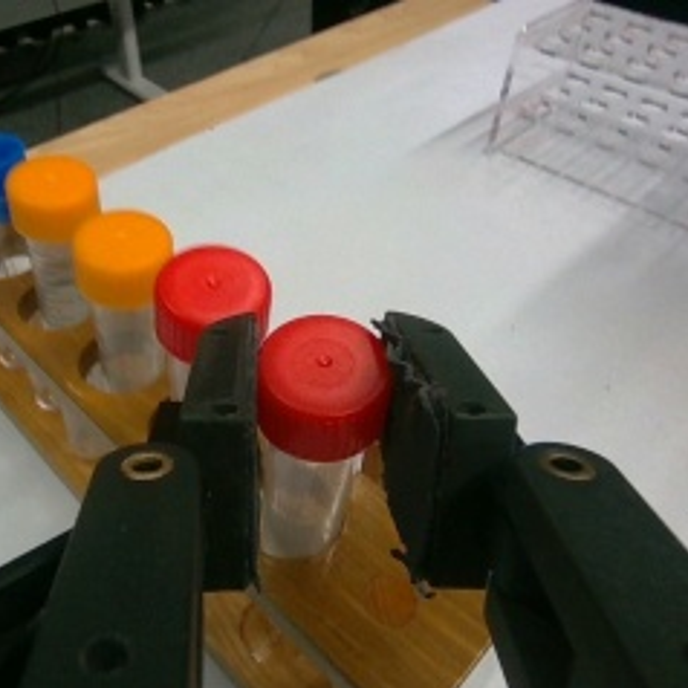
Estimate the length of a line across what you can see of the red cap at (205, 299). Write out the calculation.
True span ≈ 2.0 cm
Opposite edges: (156, 317), (268, 277)
Apparent span = sqrt((268 - 156)^2 + (317 - 277)^2) = 119 px
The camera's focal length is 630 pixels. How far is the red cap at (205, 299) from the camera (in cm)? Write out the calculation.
Depth = focal length * true span / apparent span = 630 * 2.0 / 119 = 10.6 cm
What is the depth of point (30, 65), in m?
1.958
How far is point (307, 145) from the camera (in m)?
0.403
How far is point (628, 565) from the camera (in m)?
0.055
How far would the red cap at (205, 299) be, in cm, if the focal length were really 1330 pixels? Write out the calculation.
Depth = focal length * true span / apparent span = 1330 * 2.0 / 119 = 22.4 cm
